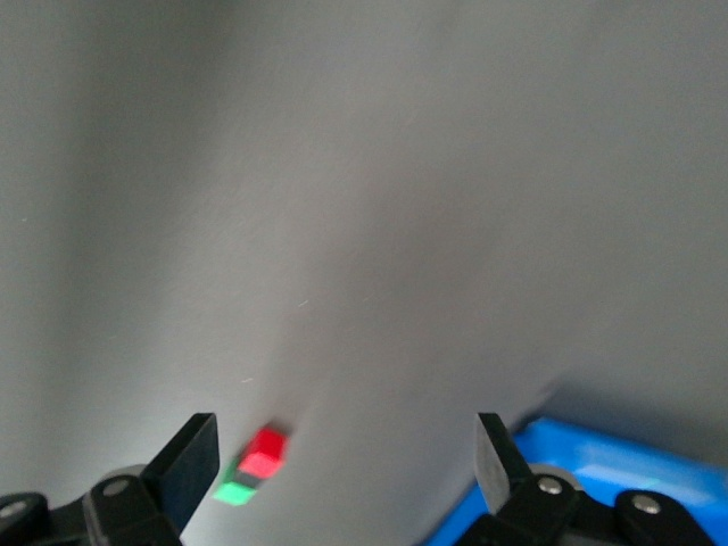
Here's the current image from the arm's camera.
<question>what is distance of the point at <257, 224> to the camera
Reply in plain English.</question>
<answer>It's roughly 38.2 cm from the lens.</answer>
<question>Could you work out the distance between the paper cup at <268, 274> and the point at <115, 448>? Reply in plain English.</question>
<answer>I can't answer that: there isn't a paper cup in the photo.</answer>
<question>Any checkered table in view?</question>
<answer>No</answer>
<question>Judging from the image, how far is the point at <148, 222> from the red cube at <267, 448>? Reply in plain English.</question>
<answer>Estimated: 28.7 cm.</answer>
